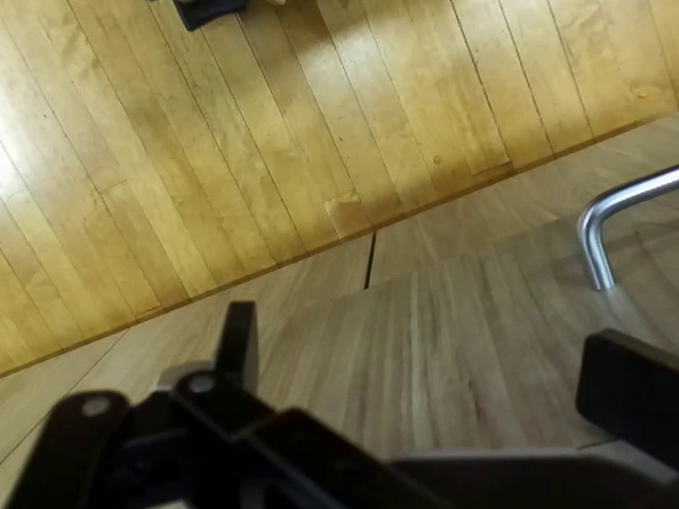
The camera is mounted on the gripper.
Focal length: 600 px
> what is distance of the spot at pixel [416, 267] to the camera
27 in
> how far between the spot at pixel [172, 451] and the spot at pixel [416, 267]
23 in
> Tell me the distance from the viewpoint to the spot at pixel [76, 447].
4 in
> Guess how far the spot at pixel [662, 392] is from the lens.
5 in
